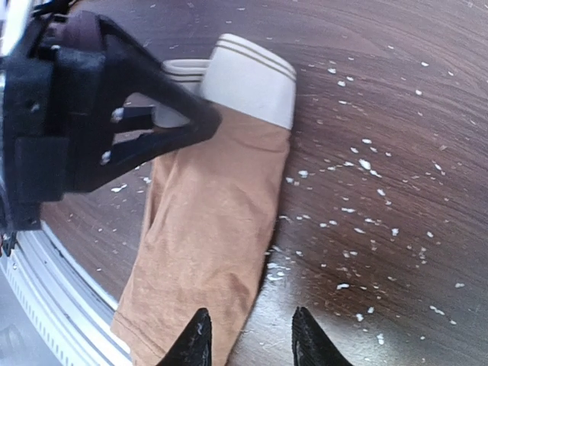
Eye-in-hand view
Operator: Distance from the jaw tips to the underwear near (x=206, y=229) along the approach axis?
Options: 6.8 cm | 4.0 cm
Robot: 6.8 cm
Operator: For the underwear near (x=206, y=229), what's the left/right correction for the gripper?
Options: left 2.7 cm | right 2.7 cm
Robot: left 2.7 cm
